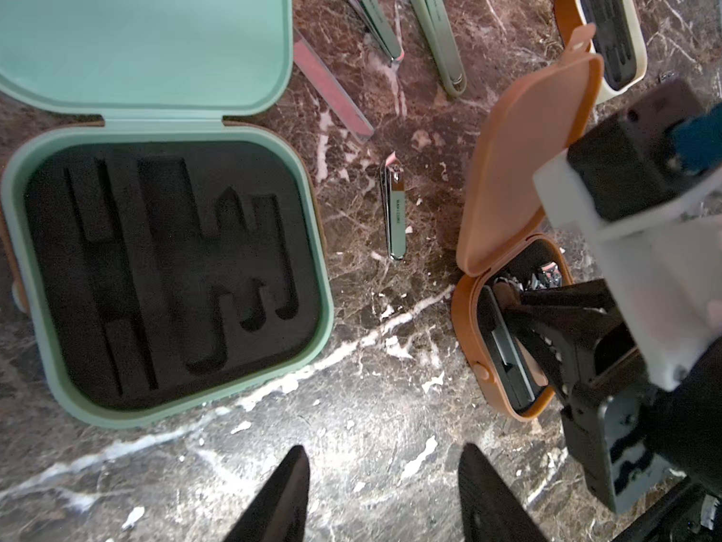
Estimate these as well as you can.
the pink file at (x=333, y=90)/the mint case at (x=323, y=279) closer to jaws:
The mint case.
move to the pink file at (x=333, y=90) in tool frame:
Left 2.8 cm, then up 9.5 cm, then forward 15.2 cm.
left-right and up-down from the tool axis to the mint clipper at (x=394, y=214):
Right 0.8 cm, then up 3.3 cm.
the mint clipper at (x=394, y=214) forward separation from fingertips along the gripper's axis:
12.8 cm.
